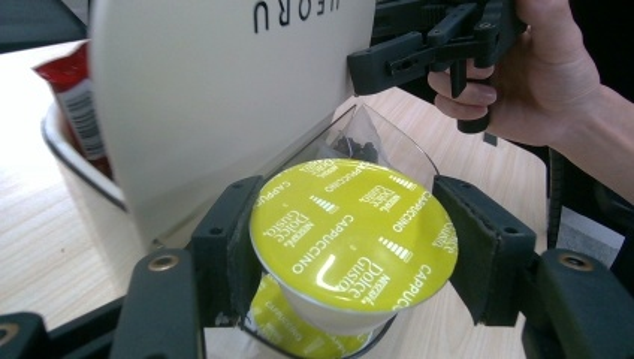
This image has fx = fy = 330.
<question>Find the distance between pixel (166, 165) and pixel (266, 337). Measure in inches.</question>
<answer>3.0 inches</answer>
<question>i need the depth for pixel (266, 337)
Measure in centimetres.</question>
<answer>12.5 centimetres</answer>
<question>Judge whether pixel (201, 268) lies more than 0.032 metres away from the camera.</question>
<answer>yep</answer>
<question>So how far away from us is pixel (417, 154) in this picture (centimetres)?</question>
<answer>20.4 centimetres</answer>
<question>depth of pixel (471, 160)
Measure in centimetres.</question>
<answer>41.5 centimetres</answer>
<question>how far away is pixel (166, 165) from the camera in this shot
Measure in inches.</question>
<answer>3.8 inches</answer>
